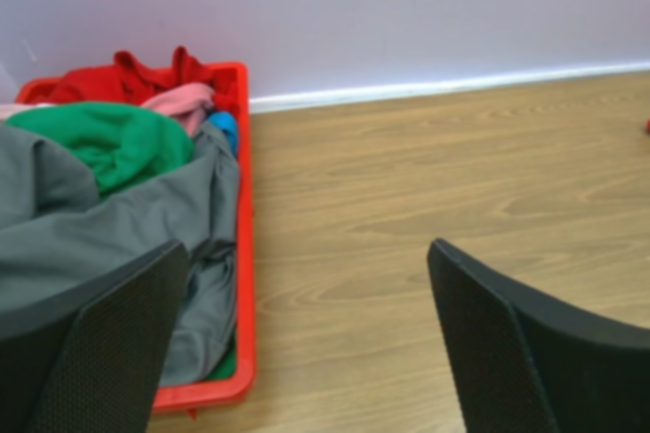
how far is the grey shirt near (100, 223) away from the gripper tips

25.5 cm

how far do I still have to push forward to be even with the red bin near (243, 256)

12.3 cm

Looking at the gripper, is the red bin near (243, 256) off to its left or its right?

left

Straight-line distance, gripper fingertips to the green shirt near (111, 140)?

29.1 cm

